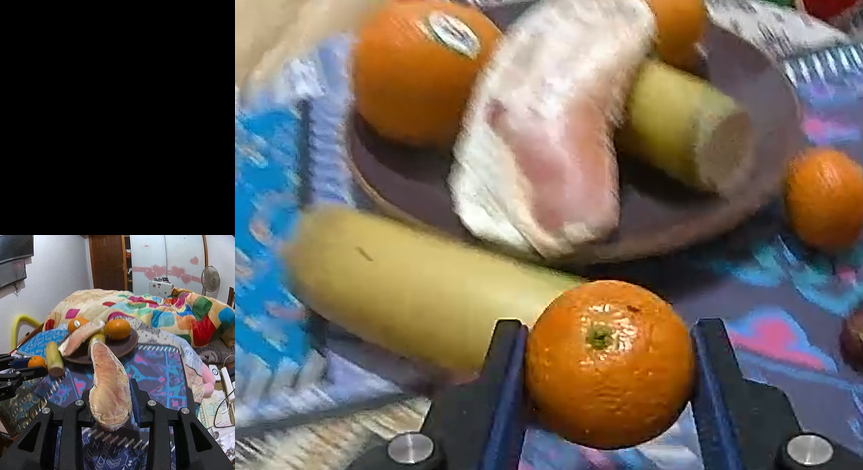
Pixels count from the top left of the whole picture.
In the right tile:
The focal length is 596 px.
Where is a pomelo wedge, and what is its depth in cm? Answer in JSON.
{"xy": [553, 154], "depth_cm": 18.6}
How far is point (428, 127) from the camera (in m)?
0.211
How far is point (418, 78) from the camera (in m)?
0.202
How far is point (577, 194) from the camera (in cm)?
18.0
